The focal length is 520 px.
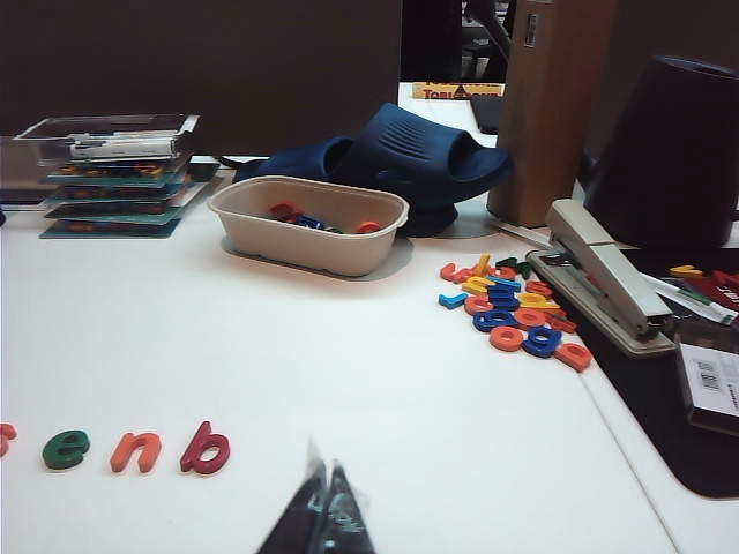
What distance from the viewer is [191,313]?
0.417 meters

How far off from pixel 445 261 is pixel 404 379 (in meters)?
0.178

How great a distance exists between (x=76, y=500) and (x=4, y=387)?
4.76 inches

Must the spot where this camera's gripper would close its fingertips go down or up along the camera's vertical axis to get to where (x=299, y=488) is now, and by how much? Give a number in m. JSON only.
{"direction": "down", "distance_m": 0.074}

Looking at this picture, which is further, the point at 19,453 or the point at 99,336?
the point at 99,336

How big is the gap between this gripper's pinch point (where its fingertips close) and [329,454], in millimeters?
211

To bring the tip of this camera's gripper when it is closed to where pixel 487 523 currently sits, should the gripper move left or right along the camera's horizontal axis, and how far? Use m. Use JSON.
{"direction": "right", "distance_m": 0.064}

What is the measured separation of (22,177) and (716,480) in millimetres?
793

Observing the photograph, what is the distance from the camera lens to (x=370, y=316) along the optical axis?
417 millimetres

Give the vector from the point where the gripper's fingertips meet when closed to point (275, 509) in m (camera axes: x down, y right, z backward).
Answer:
(0.080, -0.042, -0.169)

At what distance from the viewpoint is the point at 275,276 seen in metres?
0.472

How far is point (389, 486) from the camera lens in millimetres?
278

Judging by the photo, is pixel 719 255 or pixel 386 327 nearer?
pixel 386 327

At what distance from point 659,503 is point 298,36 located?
597 mm

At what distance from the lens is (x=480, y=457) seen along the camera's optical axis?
11.66 inches

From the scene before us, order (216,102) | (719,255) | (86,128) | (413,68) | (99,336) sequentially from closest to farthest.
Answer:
1. (99,336)
2. (719,255)
3. (86,128)
4. (216,102)
5. (413,68)

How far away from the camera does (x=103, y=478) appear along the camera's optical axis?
0.279 meters

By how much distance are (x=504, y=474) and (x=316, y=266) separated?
0.832ft

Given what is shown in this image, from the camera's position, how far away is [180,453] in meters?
0.295

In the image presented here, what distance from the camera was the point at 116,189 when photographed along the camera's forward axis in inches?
21.95

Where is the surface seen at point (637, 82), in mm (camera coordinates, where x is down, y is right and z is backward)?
(-190, 257, -519)

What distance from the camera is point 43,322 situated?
402 millimetres

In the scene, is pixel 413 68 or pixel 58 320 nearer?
pixel 58 320

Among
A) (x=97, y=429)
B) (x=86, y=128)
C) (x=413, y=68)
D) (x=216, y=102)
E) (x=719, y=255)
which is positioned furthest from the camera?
(x=413, y=68)

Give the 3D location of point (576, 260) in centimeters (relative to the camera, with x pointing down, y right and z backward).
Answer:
(-1.3, 16.8, -44.1)

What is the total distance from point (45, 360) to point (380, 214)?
30.5 cm

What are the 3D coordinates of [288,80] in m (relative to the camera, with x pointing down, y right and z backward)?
(-0.245, -0.111, -0.662)
